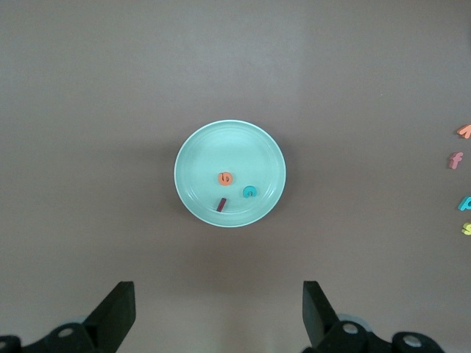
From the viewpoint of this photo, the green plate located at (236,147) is 51 centimetres away.
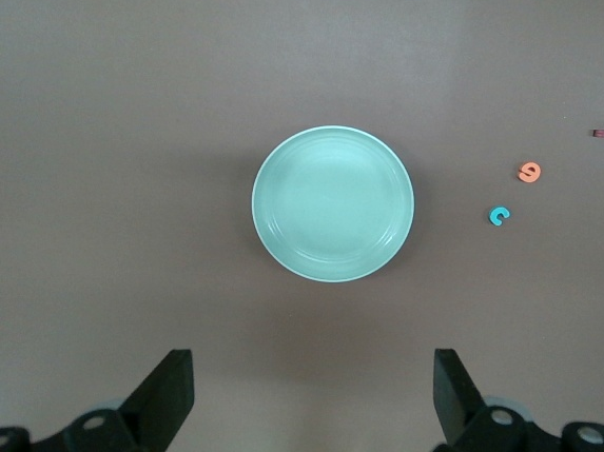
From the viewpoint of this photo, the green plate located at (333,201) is 52 centimetres away.
